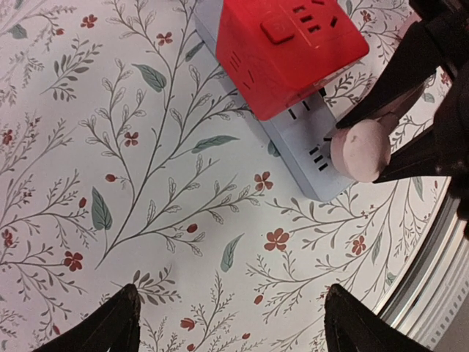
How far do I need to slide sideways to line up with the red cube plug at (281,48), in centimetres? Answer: right by 2.1
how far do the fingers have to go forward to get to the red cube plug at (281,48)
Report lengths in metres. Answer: 0.052
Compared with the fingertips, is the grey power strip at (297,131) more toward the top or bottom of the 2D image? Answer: top
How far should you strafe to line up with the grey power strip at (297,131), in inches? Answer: right by 1.7
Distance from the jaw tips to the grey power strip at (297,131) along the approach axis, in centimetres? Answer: 9.6
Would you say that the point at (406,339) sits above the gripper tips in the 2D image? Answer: no
